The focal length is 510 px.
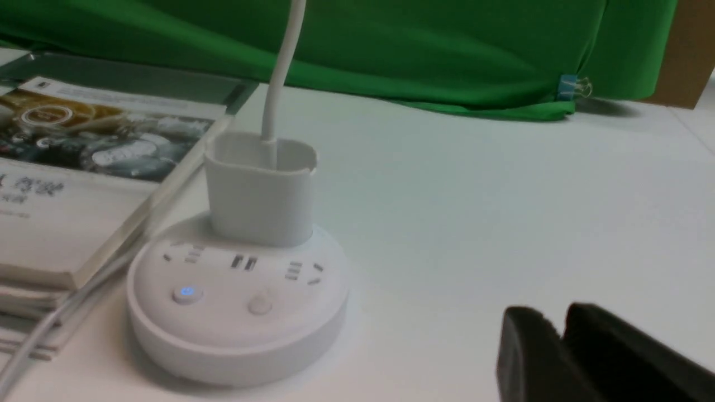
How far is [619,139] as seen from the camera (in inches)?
23.94

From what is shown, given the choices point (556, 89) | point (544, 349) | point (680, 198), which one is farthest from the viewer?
point (556, 89)

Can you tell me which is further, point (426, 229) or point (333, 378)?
point (426, 229)

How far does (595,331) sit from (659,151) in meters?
0.582

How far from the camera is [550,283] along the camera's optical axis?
37.5cm

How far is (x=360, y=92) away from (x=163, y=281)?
0.375 meters

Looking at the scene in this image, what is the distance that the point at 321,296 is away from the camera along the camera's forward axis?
29.8 cm

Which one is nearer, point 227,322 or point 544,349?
point 544,349

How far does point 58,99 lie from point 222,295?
0.280 m

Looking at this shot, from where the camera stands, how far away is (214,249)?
1.061 ft

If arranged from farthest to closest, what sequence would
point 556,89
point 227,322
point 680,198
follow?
point 556,89 > point 680,198 > point 227,322

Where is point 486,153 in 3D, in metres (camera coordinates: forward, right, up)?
(0.533, 0.136, 0.056)

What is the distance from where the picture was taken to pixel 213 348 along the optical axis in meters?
0.264

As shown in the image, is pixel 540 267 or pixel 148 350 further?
pixel 540 267

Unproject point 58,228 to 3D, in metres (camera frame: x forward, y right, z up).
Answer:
(0.314, -0.185, -0.013)

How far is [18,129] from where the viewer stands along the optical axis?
15.59 inches

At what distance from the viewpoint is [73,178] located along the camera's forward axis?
35.5cm

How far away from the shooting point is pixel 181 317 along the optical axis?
27.4 cm

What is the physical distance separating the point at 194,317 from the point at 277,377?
5.6 cm

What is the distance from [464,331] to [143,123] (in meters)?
0.311

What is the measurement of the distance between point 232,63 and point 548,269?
1.240 feet

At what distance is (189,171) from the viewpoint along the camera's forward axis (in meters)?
0.396

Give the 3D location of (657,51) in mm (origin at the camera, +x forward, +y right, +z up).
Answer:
(598, 353, 183)
